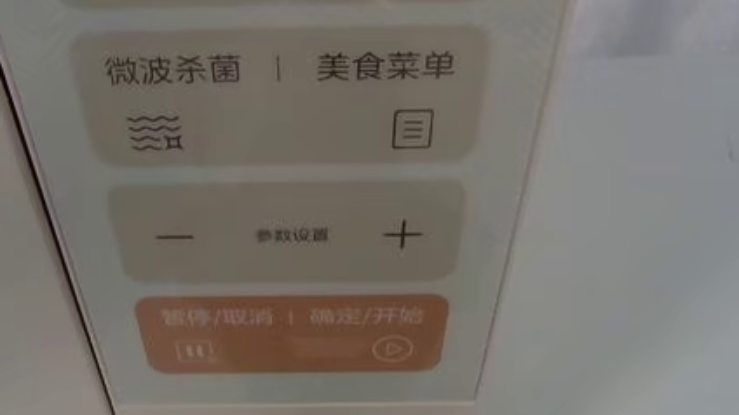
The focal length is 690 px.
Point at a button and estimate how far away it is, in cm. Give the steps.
Location: (391, 232)
Opposite edges: (116, 234), (461, 231)
Span in pixels = √((461 − 116)² + (234 − 231)²) = 345 px
True span ≈ 5.8 cm
Depth = focal length × true span ÷ span in pixels = 690 × 5.8 ÷ 345 = 11.6 cm
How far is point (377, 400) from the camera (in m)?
0.147
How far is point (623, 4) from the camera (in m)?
0.450
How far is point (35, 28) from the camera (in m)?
0.093
